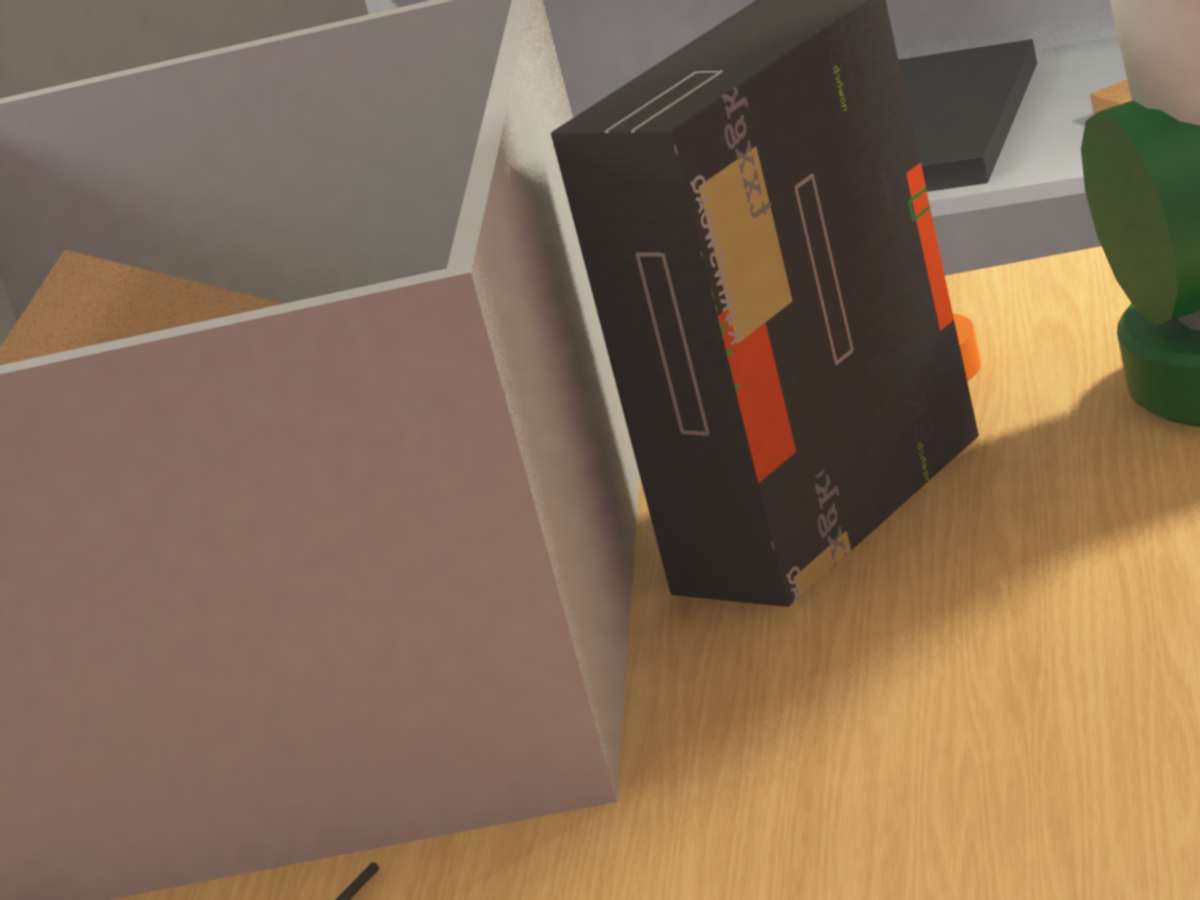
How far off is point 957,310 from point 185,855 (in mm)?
540

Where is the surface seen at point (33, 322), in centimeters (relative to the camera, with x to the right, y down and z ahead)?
(-24.1, -5.4, 136.4)

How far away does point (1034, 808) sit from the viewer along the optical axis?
1.142 metres

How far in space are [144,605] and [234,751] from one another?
69mm

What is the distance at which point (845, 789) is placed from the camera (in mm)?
1186

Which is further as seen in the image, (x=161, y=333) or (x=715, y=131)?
(x=715, y=131)

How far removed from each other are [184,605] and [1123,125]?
45.9cm

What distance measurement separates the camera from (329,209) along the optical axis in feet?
5.063

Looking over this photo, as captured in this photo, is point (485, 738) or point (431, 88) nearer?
point (485, 738)

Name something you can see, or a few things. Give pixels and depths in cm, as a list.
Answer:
- box [769,293]: 131.2 cm

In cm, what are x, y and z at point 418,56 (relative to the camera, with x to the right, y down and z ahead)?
(-8.6, -18.5, 151.1)

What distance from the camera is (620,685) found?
50.96 inches

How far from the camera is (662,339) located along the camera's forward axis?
1.308 meters

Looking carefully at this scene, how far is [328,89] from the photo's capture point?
1519 mm

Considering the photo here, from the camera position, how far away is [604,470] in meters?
1.381

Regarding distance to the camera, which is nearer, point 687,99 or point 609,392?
point 687,99

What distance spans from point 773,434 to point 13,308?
0.442m

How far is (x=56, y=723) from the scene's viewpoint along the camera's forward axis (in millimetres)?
1216
